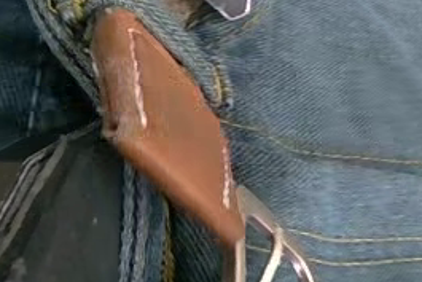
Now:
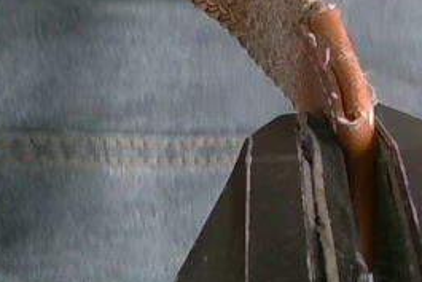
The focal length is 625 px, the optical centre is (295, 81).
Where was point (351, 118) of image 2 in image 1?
moved
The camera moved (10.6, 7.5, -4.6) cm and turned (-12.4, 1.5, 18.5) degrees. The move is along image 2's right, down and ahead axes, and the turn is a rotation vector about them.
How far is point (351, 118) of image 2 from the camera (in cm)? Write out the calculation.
Match in image 1: it moved, so can't triangulate
Depth ≈ 8.1 cm
